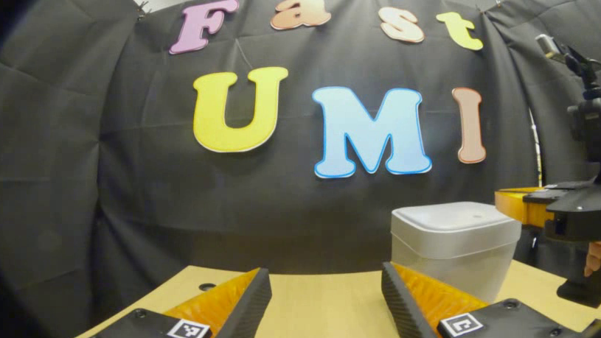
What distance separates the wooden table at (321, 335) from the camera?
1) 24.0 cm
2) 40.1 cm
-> 2) 40.1 cm
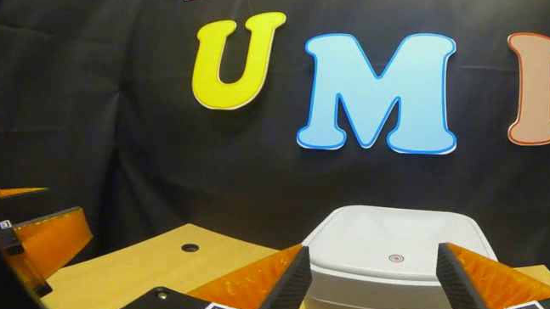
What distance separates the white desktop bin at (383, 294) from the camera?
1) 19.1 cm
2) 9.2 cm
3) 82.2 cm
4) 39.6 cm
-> 1) 19.1 cm
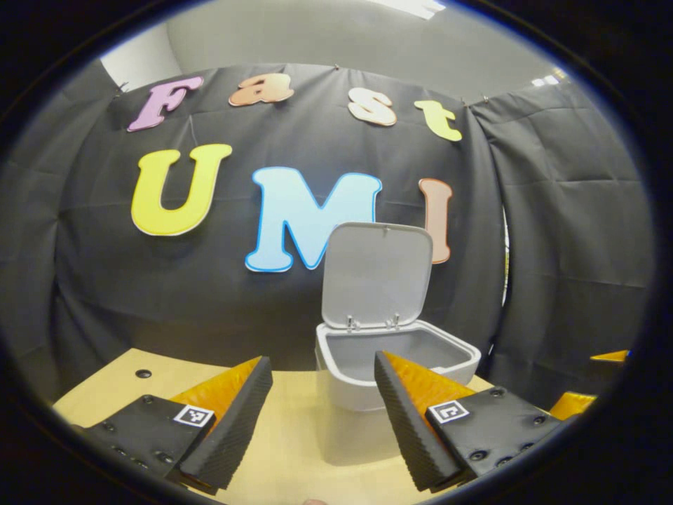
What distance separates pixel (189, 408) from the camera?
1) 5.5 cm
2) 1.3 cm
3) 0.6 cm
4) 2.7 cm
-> 1) 5.5 cm
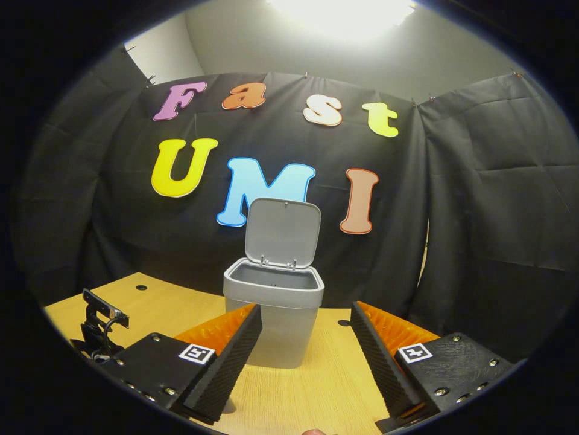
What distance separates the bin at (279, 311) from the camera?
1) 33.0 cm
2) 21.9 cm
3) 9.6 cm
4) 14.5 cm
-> 1) 33.0 cm
